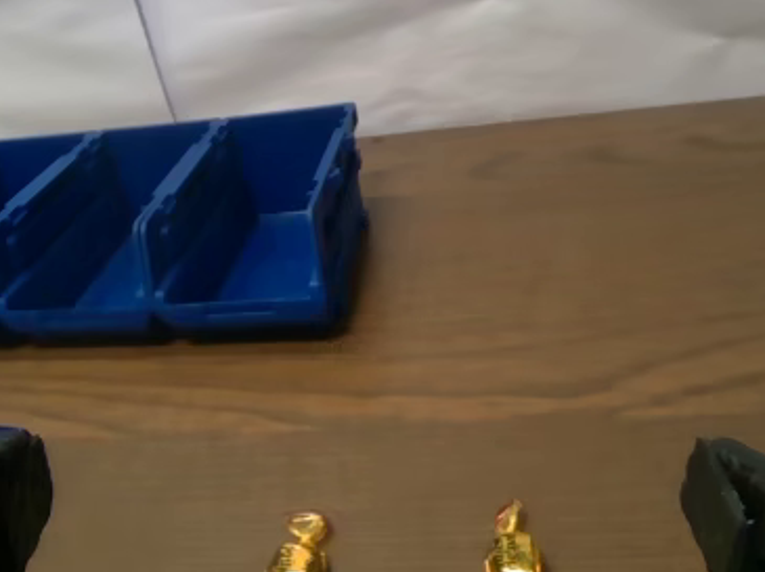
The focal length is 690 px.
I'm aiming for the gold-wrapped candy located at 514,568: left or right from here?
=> right
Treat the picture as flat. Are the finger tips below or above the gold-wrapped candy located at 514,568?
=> above
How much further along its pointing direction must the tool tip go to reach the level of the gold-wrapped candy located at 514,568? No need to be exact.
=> 0.08 m
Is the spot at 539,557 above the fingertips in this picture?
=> no
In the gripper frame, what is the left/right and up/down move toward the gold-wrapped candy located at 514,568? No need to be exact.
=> right 0.05 m / down 0.15 m
